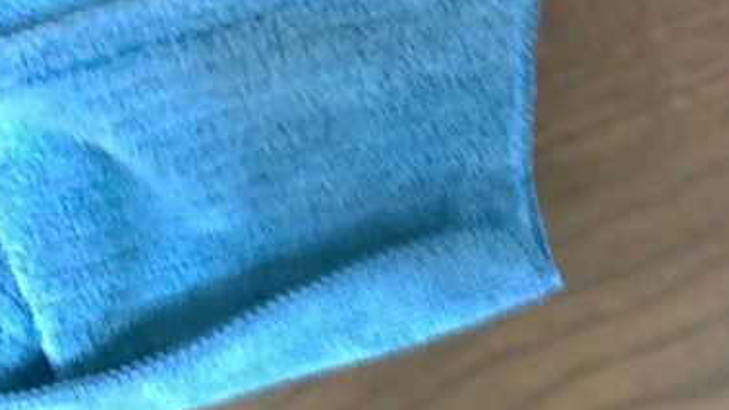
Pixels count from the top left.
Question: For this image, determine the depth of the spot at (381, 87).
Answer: roughly 6.3 in

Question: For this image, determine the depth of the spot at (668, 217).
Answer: roughly 7.3 in

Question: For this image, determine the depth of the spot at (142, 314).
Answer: roughly 6.3 in

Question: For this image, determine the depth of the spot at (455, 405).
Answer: roughly 6.8 in

